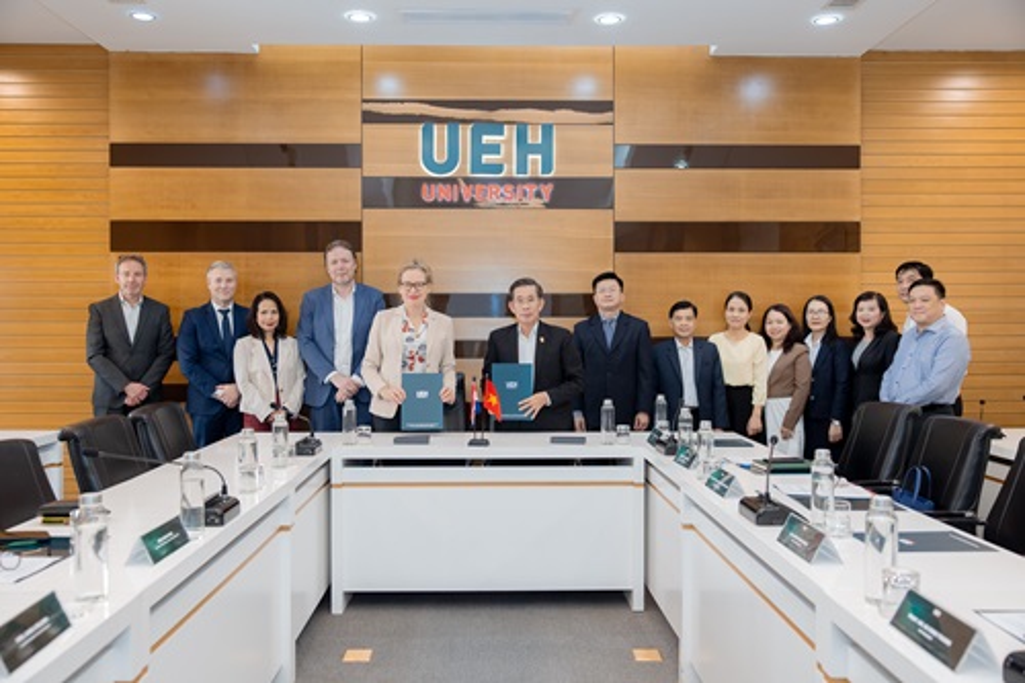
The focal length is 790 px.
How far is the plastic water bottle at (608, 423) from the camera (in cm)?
407.0
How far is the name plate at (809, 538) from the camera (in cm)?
203.9
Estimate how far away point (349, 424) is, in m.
4.09
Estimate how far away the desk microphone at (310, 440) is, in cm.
373.2
